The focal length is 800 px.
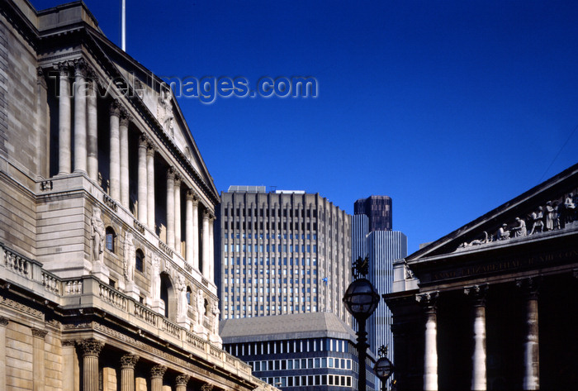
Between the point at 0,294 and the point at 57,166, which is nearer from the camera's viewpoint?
the point at 0,294

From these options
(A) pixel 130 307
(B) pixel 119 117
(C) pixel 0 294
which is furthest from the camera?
(B) pixel 119 117

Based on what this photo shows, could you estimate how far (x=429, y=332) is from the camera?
6122cm

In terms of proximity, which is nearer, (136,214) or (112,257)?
(112,257)

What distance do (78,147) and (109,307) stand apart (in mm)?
11299

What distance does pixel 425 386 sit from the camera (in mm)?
60750

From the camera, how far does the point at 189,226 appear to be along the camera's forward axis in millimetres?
72062

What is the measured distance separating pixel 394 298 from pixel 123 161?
2717 cm

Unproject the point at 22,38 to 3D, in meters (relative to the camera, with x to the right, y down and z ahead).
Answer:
(-16.60, -9.78, 49.88)

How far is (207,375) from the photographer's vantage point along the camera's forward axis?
2463 inches

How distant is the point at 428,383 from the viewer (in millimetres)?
60625

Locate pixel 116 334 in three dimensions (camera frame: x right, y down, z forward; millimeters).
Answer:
(-9798, 7895, 45531)

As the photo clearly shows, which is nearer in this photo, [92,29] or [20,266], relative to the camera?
[20,266]

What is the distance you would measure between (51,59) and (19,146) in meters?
7.02

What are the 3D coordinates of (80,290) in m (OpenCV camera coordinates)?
(-11.26, 5.13, 43.22)

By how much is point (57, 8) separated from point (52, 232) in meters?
14.8

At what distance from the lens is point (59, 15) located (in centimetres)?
5166

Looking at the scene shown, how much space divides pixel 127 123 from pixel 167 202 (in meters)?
11.4

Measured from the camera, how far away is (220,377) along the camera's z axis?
2581 inches

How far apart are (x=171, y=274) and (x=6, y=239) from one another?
21.0 meters

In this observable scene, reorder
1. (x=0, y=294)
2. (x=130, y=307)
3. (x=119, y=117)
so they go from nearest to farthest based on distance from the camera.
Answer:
(x=0, y=294) → (x=130, y=307) → (x=119, y=117)

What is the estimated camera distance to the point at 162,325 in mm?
53156

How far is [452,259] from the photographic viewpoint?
6050cm
